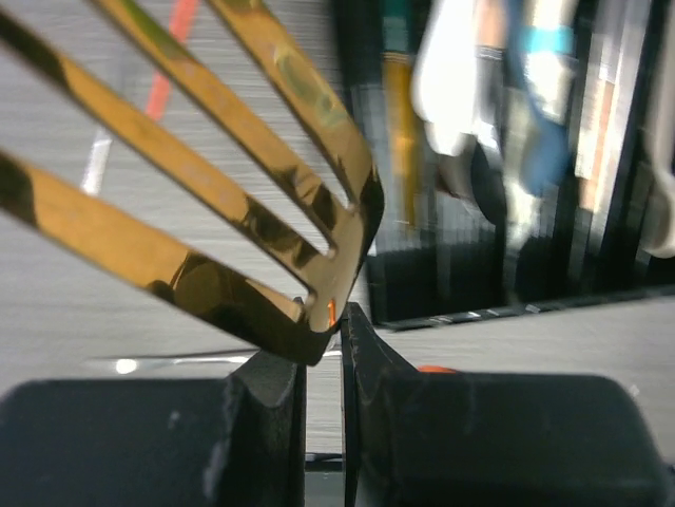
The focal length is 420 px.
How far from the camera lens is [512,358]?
345 mm

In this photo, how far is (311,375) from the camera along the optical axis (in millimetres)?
350

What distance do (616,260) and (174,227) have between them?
307 millimetres

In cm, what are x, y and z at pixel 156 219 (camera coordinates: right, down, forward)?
(-12.4, -2.5, 28.0)

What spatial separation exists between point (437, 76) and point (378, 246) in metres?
0.112

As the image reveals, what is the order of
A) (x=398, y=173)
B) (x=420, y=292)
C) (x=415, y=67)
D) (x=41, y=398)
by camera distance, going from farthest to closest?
(x=420, y=292) > (x=398, y=173) > (x=415, y=67) > (x=41, y=398)

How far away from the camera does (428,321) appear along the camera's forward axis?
0.258m

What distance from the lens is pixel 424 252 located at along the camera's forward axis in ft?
0.928

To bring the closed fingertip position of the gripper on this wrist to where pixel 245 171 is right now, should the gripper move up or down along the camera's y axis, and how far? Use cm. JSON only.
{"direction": "up", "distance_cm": 7.2}

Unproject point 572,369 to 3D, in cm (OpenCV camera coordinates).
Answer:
(20.1, 9.7, 35.2)

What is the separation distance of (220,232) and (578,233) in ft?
0.802

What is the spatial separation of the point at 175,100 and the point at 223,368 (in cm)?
20.9

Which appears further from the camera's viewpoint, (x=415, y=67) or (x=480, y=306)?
(x=480, y=306)

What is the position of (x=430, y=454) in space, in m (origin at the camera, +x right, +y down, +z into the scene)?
(0.007, 0.015, 0.031)

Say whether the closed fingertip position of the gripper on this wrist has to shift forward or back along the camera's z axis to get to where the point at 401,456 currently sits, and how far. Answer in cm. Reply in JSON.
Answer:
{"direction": "back", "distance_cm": 11.3}

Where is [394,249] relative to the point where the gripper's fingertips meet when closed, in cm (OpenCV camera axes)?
(4.2, -2.2, 13.2)

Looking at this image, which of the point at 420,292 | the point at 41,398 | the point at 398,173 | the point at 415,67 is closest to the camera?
the point at 41,398

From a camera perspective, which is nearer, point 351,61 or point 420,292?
point 351,61

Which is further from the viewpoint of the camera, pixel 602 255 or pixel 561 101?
pixel 602 255

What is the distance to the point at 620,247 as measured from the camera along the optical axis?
0.285 meters

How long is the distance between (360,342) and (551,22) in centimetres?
20.9

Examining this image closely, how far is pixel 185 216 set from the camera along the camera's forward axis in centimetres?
28.0

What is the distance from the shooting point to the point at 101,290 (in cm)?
30.6

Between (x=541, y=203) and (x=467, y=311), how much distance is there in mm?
88

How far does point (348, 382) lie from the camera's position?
3.07 inches

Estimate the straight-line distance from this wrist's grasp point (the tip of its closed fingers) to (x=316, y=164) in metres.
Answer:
0.133

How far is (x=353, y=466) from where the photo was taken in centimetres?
6.4
